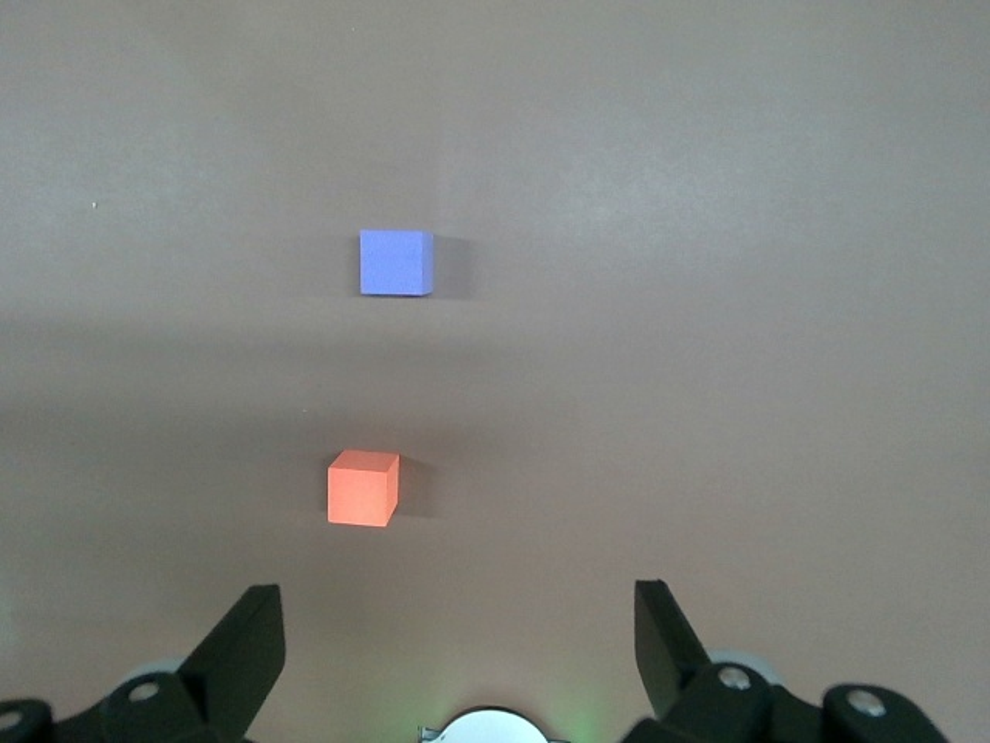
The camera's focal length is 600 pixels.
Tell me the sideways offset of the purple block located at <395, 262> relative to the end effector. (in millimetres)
Left: 82 mm.
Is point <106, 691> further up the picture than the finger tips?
No.
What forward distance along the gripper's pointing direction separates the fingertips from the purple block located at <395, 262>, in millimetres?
Around 414 mm.
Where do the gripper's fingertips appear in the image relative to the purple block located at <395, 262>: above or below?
Below.
